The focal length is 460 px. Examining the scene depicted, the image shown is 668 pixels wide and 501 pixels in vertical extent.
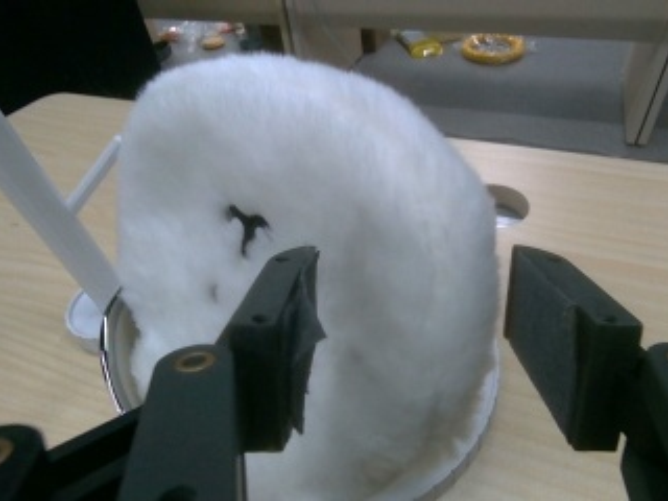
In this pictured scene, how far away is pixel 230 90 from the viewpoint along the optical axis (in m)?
0.120

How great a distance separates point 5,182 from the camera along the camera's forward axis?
0.216 meters

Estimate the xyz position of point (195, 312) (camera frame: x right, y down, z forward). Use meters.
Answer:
(-0.045, 0.020, 0.154)

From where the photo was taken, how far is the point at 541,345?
83 mm

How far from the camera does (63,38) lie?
3.449 ft

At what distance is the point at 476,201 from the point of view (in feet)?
0.311

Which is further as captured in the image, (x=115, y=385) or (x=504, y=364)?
(x=504, y=364)

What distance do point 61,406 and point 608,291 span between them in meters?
0.314

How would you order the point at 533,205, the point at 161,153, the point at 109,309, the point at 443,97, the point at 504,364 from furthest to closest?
the point at 443,97 → the point at 533,205 → the point at 504,364 → the point at 109,309 → the point at 161,153

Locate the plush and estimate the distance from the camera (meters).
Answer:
(378, 255), 0.095 meters

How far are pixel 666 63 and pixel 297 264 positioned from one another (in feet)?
4.857

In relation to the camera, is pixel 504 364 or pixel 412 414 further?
pixel 504 364

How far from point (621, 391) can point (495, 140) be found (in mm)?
1526

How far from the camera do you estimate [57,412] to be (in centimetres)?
25.3

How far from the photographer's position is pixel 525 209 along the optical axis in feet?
1.030

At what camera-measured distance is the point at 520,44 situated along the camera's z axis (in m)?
1.833

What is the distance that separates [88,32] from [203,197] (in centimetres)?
119.2

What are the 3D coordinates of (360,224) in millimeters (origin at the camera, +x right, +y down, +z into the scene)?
(6, -6, 99)
